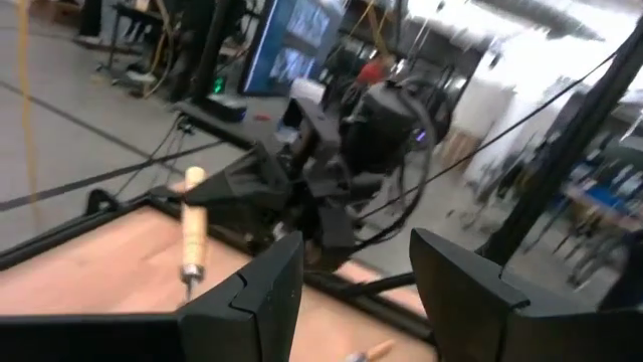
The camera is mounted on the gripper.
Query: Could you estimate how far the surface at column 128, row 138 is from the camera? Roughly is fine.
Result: approximately 299 centimetres
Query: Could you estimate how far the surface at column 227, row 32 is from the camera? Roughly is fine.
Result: approximately 105 centimetres
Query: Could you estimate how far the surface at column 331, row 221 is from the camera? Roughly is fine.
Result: approximately 29 centimetres
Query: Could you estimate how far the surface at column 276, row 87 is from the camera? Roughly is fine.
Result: approximately 113 centimetres
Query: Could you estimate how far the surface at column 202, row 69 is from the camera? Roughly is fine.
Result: approximately 109 centimetres
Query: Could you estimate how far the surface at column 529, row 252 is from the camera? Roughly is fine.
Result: approximately 469 centimetres
